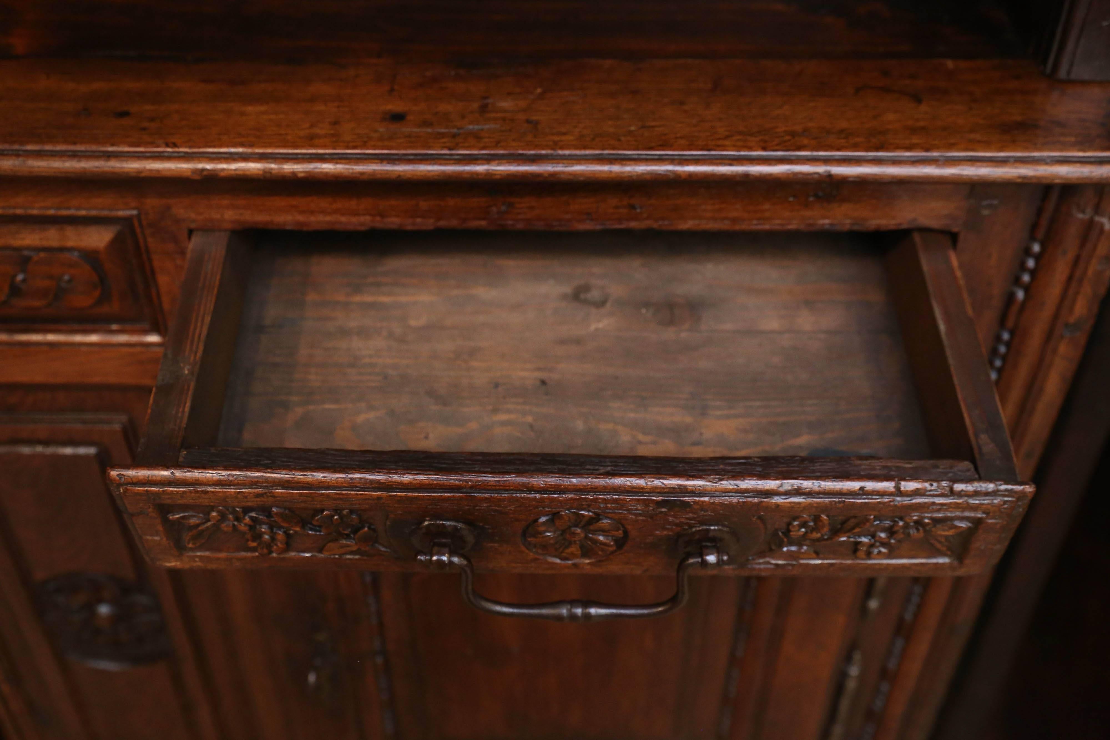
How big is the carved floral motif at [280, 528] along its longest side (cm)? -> I'd say 10.6 centimeters.
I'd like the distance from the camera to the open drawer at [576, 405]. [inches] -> That's 27.6 inches.
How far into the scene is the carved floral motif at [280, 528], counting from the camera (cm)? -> Roughly 64.5 centimeters from the viewpoint.
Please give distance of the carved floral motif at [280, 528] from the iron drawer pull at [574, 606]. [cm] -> roughly 15.9 centimeters
